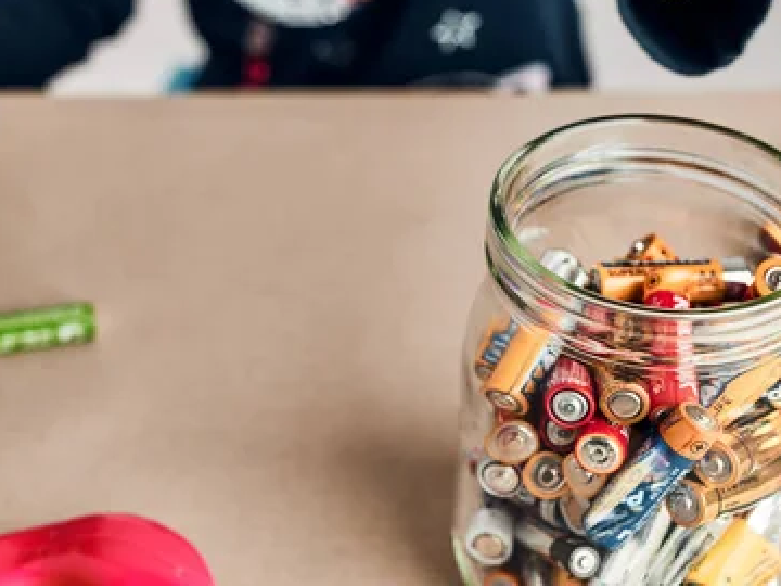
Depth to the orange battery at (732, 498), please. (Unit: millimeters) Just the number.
613
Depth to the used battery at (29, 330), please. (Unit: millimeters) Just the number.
760
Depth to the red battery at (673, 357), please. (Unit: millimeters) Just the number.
604
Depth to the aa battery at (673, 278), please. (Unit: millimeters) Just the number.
642
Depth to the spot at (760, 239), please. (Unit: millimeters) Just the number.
683
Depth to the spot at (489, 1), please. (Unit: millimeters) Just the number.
1103
